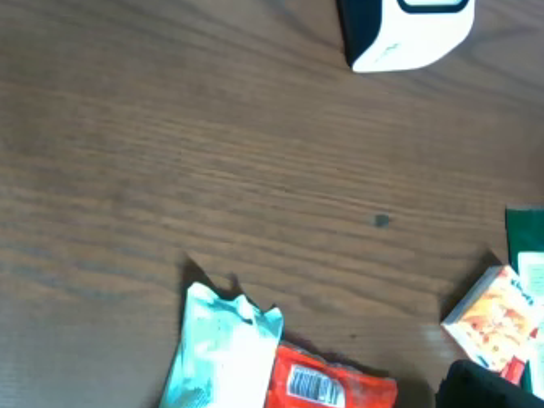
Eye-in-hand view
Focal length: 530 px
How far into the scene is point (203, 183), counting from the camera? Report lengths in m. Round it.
0.38 m
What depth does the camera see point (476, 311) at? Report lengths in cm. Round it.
45 cm
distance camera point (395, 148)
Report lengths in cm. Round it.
47 cm
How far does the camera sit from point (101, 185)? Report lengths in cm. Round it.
35 cm
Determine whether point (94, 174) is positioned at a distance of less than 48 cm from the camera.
yes
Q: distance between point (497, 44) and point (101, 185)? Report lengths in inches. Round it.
16 in
